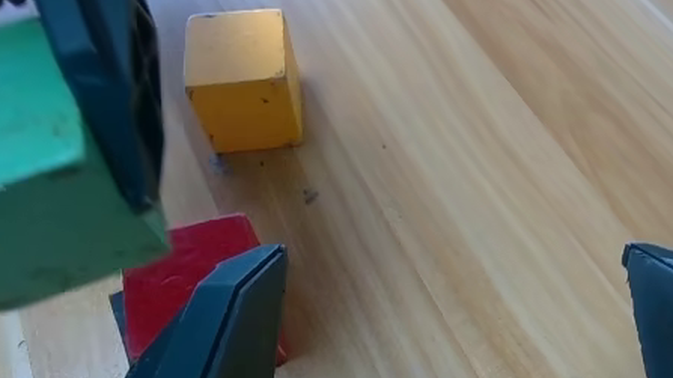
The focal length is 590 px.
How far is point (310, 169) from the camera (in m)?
0.251
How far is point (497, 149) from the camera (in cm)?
25.3
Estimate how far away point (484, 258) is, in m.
0.228
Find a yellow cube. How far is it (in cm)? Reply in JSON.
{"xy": [244, 86], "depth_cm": 22.3}
